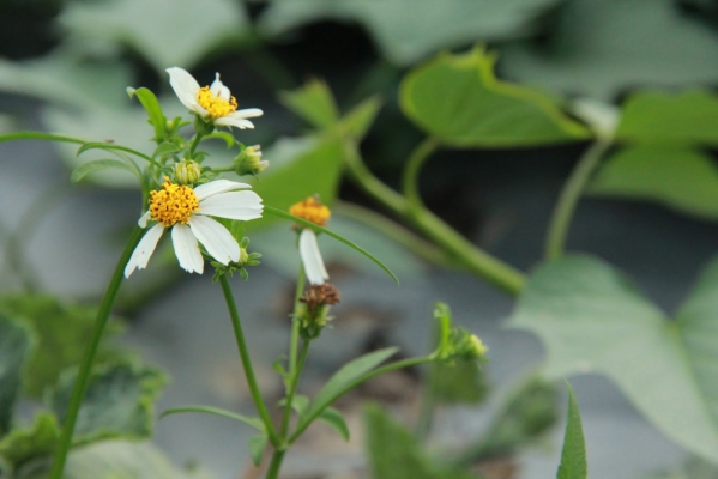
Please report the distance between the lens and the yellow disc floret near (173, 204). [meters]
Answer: 0.248 m.
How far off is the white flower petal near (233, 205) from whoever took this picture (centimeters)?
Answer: 25.0 cm.
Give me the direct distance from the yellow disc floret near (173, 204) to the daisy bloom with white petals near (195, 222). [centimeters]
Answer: 0.6 cm.
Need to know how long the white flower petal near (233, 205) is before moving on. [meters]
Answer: 0.013 m.
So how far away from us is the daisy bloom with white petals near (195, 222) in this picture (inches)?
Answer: 9.9 in.
